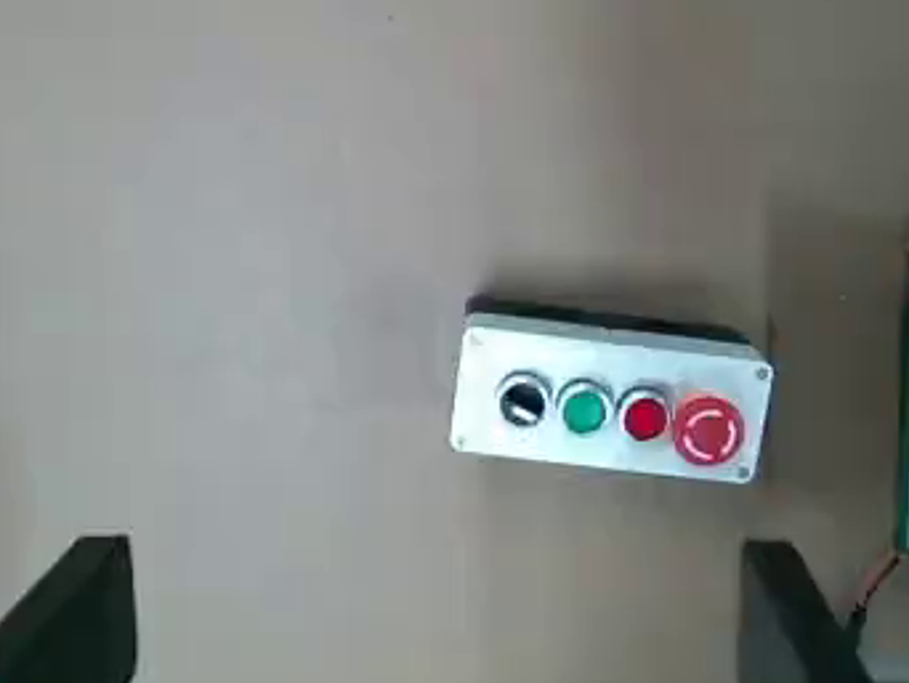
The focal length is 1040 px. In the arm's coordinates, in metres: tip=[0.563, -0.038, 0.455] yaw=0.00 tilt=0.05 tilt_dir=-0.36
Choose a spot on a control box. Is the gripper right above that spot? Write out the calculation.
Control box: pixel (612, 402)
Where the gripper would land: (461, 196)
Offset right in the picture: about 0.080 m
Offset up in the picture: about -0.105 m
Picture right, in the arm's axes = (cos(yaw), sin(yaw)) = (cos(0.00), sin(0.00)) = (1.000, 0.000)
Picture up, in the arm's axes = (-sin(yaw), cos(yaw)) = (0.000, 1.000)
Move = offset right * picture right + offset up * picture up = 0.080 * (1.000, 0.000) + (-0.105) * (0.000, 1.000) = (0.080, -0.105) m
Target = tip + move = (0.563, -0.038) + (0.080, -0.105) = (0.643, -0.143) m
Length of the move = sqrt(0.080^2 + (-0.105)^2) = 0.132 m
Lined up (within 0.02 m)? 0.132 >= 0.02, so no
